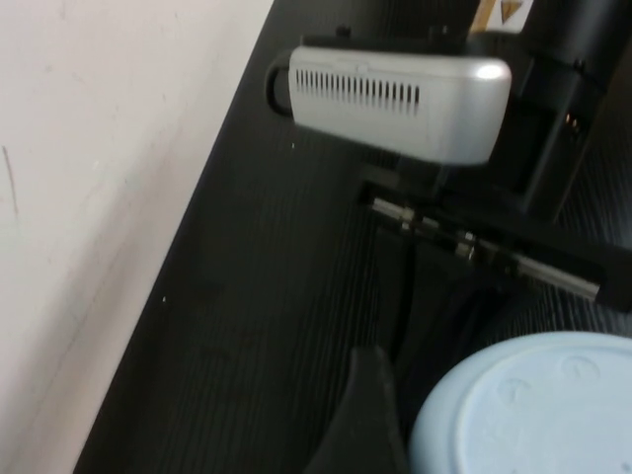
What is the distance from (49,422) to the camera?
24.7 cm

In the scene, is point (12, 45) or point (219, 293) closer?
point (12, 45)

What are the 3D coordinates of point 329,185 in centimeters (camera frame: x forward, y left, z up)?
(39.5, -0.7, 3.8)

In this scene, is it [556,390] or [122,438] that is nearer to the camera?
[556,390]

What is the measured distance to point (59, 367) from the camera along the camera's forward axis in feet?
0.808

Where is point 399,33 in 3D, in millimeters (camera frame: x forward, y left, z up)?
(485, -65, 169)

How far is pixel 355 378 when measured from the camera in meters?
0.099

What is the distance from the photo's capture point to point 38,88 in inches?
7.86

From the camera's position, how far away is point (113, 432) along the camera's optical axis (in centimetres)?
29.1

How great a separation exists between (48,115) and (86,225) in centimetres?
5.4

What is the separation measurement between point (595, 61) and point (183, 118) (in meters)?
0.219

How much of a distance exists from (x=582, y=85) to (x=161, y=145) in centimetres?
20.3

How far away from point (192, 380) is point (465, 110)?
8.40 inches

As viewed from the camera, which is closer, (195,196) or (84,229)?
(84,229)

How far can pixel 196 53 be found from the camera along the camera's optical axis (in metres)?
0.345

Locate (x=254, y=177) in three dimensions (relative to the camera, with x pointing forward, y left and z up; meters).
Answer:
(0.394, 0.042, 0.043)

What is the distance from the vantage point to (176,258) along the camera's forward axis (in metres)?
0.351

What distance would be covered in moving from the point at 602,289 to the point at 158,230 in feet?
0.744

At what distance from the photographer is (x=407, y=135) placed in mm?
171

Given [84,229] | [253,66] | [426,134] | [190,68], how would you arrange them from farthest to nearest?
[253,66] > [190,68] > [84,229] > [426,134]

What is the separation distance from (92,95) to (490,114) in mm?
155

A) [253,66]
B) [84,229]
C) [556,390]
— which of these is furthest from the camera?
[253,66]

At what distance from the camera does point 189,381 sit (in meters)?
0.310
